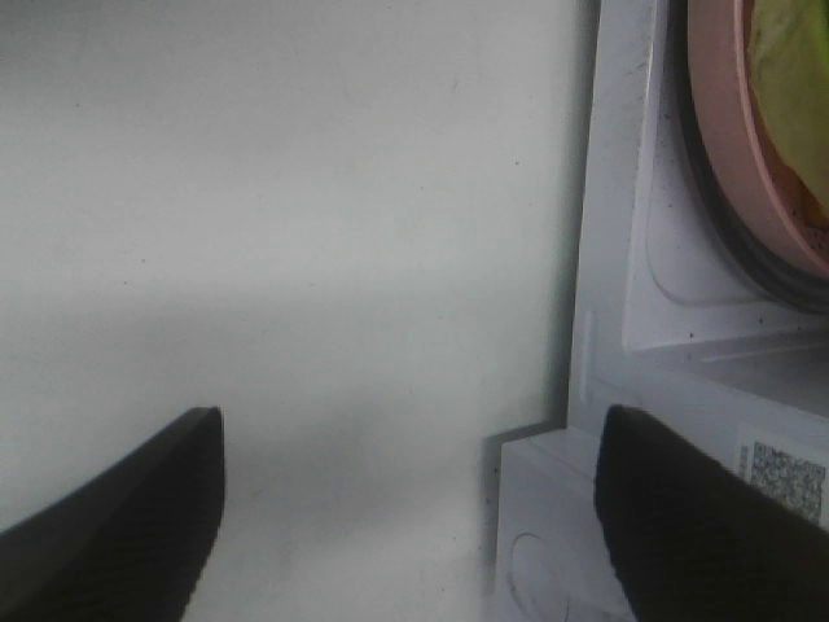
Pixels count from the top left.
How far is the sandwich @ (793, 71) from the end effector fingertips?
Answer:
Roughly 21.2 centimetres.
